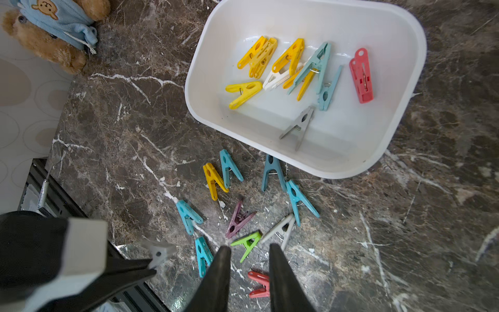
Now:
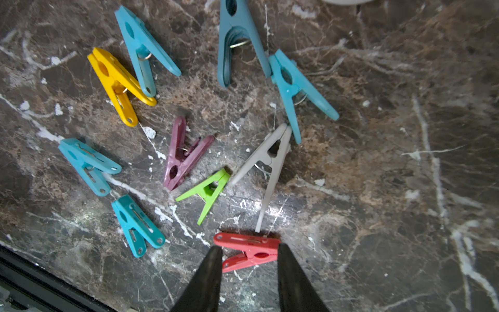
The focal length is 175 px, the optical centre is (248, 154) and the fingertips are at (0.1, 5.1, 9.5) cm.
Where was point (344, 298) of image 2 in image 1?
out of view
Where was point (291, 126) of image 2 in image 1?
[295, 216]
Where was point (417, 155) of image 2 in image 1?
[365, 244]
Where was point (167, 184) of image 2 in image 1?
[227, 235]
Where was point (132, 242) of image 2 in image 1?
[200, 266]
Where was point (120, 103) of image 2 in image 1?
[212, 188]
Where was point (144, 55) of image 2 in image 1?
[227, 169]
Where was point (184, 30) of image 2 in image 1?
[247, 160]
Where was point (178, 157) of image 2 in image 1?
[235, 221]
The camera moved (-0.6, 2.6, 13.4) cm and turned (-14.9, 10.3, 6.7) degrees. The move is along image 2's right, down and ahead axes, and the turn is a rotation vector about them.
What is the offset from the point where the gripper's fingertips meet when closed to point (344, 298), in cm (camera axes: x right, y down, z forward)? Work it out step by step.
Same point in image 1: out of view, so can't triangulate
Estimated depth ≈ 14.7 cm
Right of the camera ≈ 8.1 cm
Down from the camera ≈ 11.3 cm
From the fingertips = (right, down, depth) − fingertips = (8.1, 11.3, 14.7) − (0.1, 5.1, 9.5) = (8.0, 6.2, 5.2) cm
Is that point where the fingertips would close? no
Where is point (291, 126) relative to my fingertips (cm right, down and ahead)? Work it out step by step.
Same point in image 1: (295, 216)
Lens distortion: small, but non-square pixels can throw off triangulation
Estimated depth ≈ 11.6 cm
Right of the camera = (x − centre x) × depth ÷ focal length = (291 − 248) × 11.6 ÷ 175 = 2.9 cm
Down from the camera = (y − centre y) × depth ÷ focal length = (126 − 154) × 11.6 ÷ 175 = -1.9 cm
From the fingertips = (right, down, depth) − fingertips = (2.9, -1.9, 11.6) − (0.1, 5.1, 9.5) = (2.8, -7.0, 2.1) cm
Is that point where the fingertips would close? no
